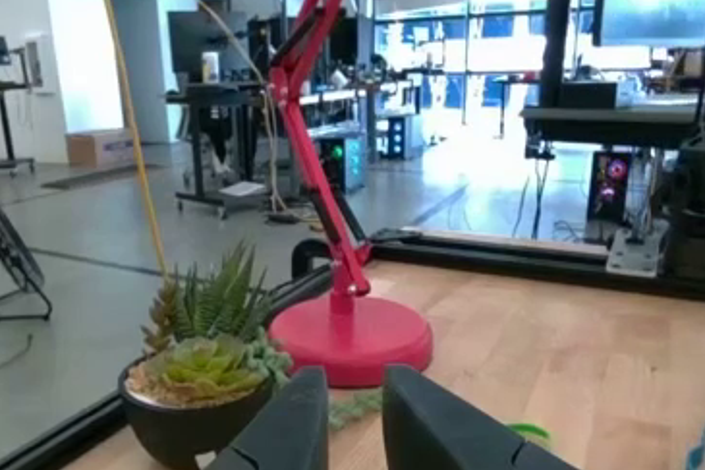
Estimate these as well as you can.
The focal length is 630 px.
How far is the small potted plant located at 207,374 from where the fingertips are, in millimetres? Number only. 281
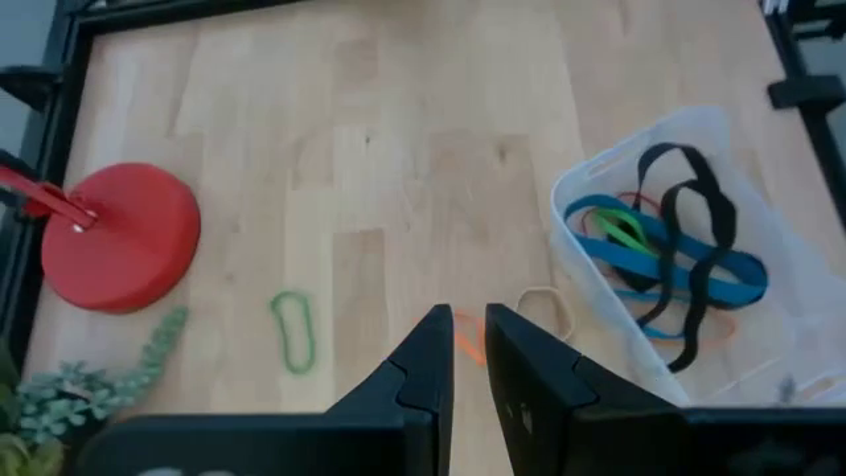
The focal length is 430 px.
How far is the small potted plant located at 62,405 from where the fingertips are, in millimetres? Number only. 371
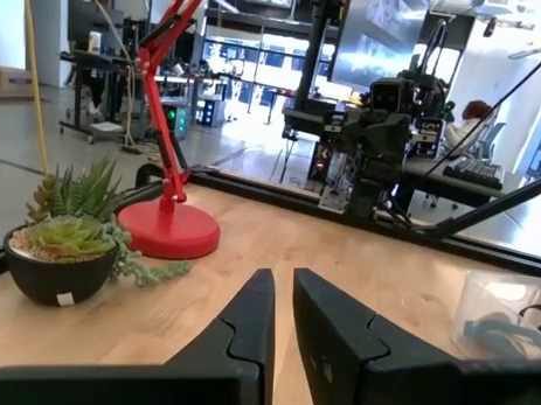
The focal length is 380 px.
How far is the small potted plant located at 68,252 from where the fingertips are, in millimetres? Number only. 281
